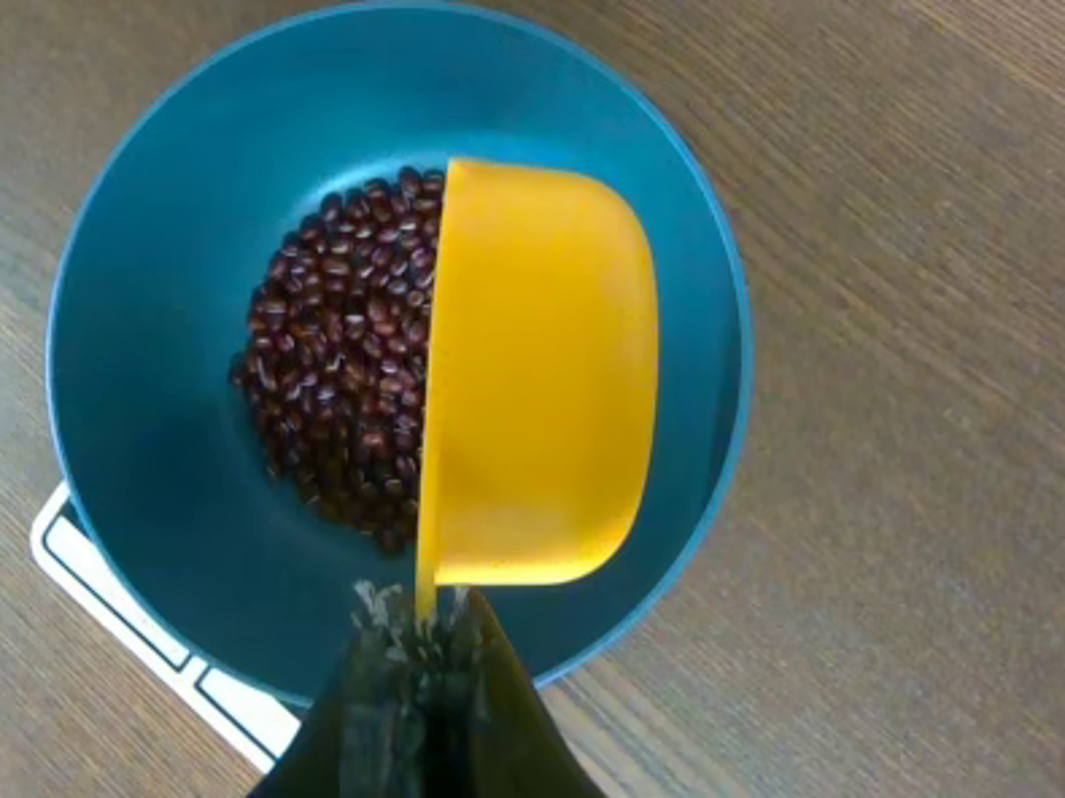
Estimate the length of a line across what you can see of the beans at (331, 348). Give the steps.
Real size ~ 9.8 cm
Edge pixels: (318, 513), (345, 193)
Size in pixels = sqrt((345 - 318)**2 + (513 - 193)**2) = 321 px
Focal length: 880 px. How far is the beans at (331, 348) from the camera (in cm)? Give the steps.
Depth = focal length * real size / size in pixels = 880 * 9.8 / 321 = 26.9 cm
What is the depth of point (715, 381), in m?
0.201
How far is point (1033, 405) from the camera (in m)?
0.280
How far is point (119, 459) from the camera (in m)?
0.227
